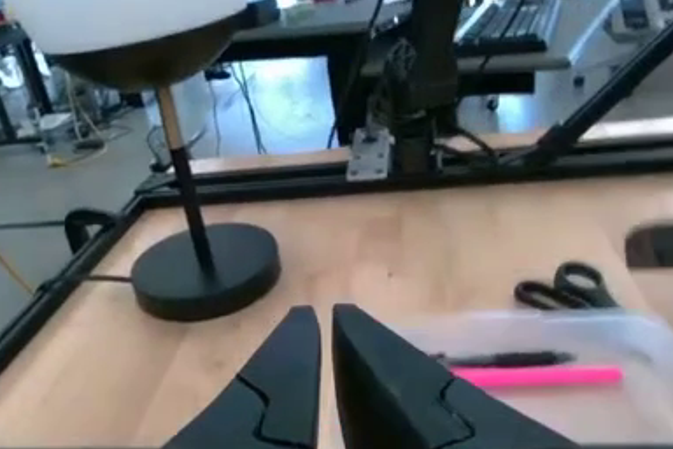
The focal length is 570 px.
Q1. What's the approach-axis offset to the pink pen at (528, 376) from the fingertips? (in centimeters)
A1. 23.1 cm

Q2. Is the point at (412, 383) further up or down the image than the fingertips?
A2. down

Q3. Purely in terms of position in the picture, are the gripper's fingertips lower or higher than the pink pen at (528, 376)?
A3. higher

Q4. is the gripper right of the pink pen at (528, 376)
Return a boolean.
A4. false

